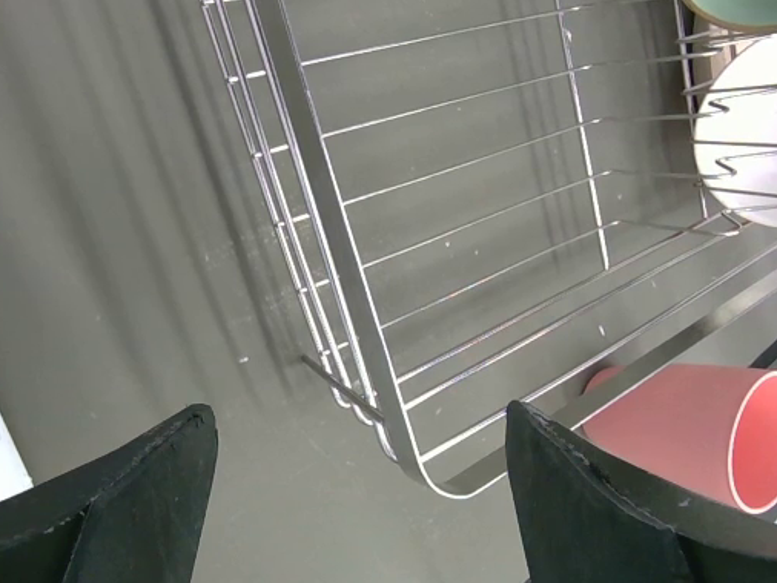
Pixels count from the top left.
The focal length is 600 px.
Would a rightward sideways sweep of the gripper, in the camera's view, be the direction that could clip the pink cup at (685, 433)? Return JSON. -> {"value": "yes"}
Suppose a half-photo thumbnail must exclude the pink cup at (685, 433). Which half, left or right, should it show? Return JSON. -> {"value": "left"}
